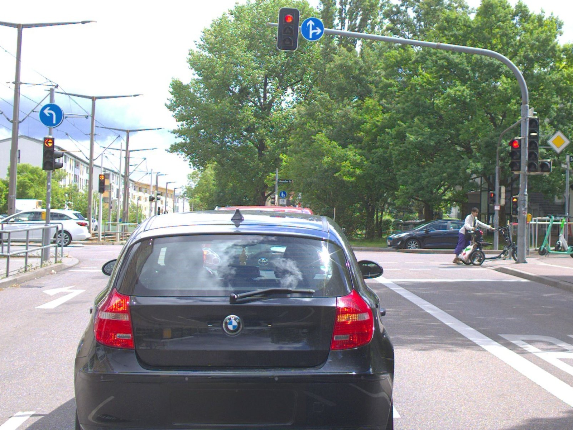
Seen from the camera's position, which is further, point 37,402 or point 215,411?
point 37,402

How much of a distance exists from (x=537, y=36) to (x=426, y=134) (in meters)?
7.31

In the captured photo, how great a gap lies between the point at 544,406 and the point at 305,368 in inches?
144

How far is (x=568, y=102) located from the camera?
56.7 metres

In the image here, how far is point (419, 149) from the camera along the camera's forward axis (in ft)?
196

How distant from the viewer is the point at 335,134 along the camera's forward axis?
66.2m

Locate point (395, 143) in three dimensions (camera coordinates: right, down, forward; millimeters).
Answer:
(5764, -3773, 64860)

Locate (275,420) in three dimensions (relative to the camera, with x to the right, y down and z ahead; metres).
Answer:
(-0.05, 1.01, 6.05)

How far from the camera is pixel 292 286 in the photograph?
258 inches

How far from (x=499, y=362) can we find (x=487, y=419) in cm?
331

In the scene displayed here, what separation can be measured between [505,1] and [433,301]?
4296 cm

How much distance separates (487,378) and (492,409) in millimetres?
1699

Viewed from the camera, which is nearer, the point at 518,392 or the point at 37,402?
the point at 37,402

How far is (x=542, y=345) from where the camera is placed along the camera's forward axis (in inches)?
524

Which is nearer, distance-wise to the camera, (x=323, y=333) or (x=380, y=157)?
(x=323, y=333)

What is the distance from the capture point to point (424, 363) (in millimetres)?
11547

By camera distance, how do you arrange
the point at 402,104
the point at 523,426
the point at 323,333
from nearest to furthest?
the point at 323,333, the point at 523,426, the point at 402,104

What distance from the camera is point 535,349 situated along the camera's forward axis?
12902 millimetres

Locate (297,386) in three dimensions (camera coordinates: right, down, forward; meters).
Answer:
(0.05, 0.83, 5.97)

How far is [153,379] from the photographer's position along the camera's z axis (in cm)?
617

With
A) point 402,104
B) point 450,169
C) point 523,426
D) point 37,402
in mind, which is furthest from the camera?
point 402,104

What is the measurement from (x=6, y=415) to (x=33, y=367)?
8.25 ft

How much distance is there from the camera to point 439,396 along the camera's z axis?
9.57 meters
